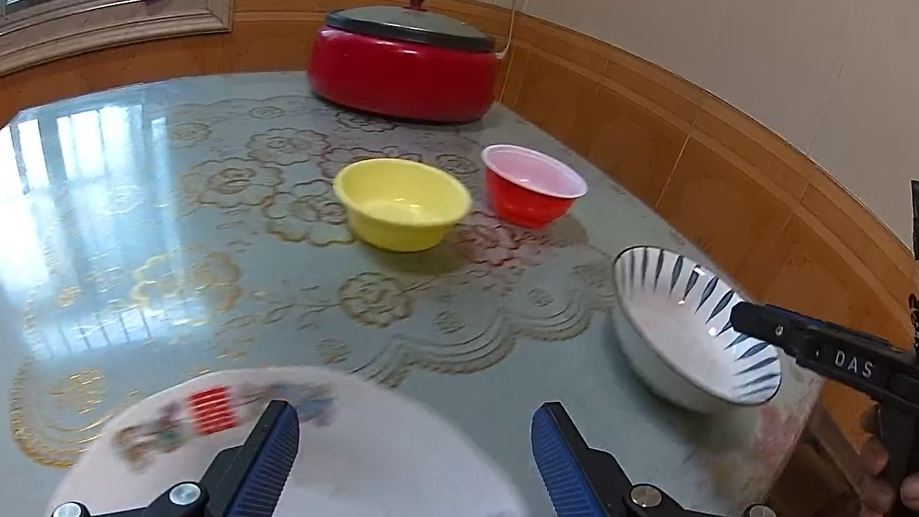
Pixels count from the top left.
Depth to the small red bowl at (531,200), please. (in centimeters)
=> 40.8 cm.
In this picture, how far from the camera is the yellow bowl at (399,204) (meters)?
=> 0.416 m.
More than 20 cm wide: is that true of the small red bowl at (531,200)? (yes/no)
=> No.
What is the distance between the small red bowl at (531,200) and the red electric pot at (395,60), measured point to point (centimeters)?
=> 31.9 cm.
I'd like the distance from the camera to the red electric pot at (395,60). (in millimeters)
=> 557 mm.
